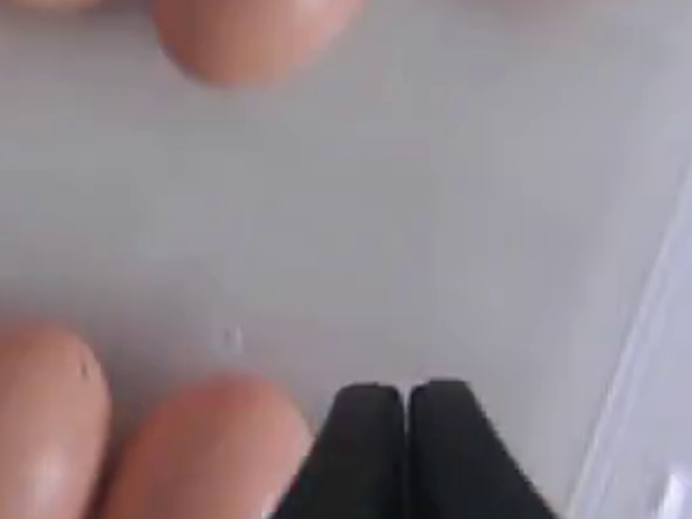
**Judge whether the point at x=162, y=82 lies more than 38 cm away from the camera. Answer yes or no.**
no

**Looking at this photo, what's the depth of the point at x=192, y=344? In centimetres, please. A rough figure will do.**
27

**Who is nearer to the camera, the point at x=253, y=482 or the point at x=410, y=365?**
point at x=253, y=482

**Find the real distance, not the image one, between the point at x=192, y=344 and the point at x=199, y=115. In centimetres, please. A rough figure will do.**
5

